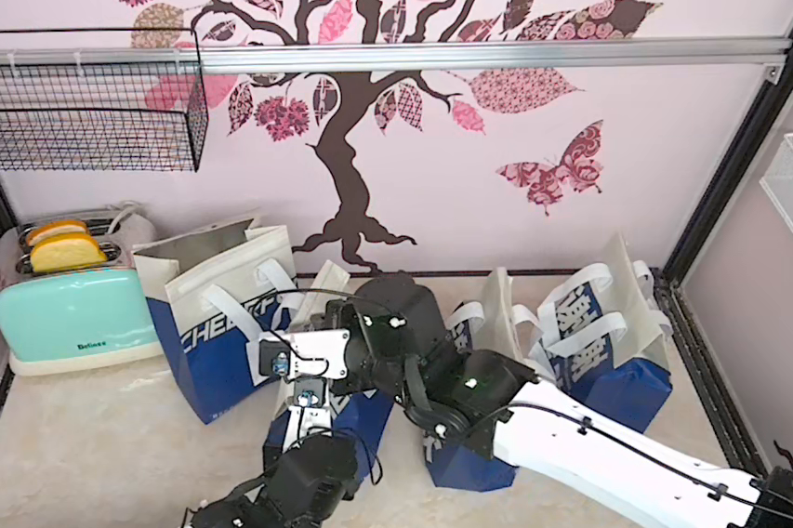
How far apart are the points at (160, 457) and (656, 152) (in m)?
0.92
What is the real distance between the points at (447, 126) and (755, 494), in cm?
74.3
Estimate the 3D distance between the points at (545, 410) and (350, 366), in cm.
20.3
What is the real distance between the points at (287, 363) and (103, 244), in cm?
50.5
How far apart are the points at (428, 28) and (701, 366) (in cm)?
72.2
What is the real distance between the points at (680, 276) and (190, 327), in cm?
91.9
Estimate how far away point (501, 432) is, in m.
0.54
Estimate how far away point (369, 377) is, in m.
0.65
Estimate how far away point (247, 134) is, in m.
1.07
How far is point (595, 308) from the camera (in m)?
0.95
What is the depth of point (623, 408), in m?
0.93
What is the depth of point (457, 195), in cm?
116.0
